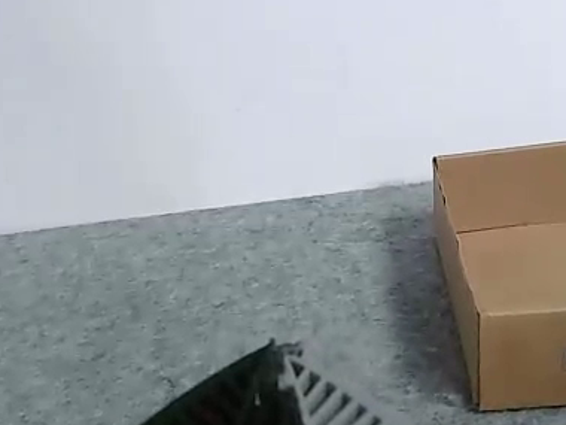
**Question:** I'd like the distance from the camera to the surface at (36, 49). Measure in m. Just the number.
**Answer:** 0.450

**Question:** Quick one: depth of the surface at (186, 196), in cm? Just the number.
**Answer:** 49.2

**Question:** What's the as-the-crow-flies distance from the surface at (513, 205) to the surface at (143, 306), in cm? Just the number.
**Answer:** 22.4

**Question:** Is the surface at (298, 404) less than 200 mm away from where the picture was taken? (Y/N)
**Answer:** Y.

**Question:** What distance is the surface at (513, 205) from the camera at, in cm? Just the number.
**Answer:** 39.0

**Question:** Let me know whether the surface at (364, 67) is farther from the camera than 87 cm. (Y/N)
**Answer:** N.

